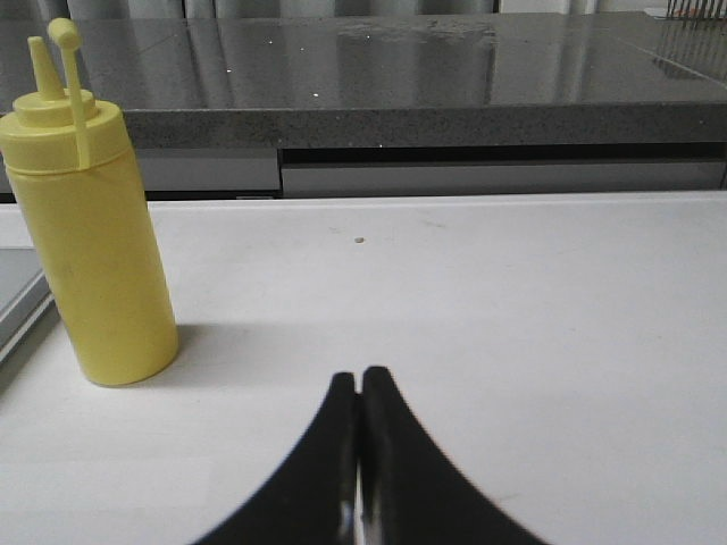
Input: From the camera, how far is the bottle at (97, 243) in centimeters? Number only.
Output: 30.0
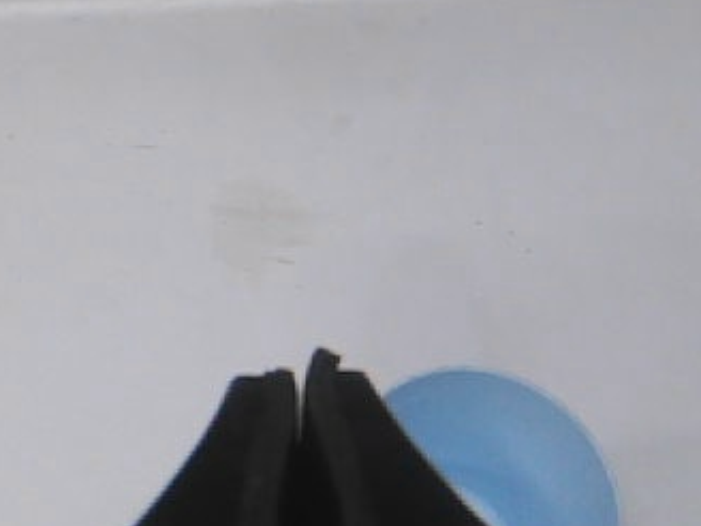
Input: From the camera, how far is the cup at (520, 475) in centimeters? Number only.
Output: 30.9
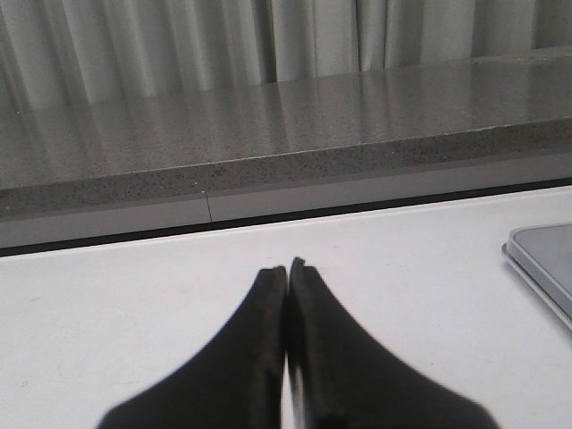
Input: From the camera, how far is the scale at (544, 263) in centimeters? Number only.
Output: 38.4
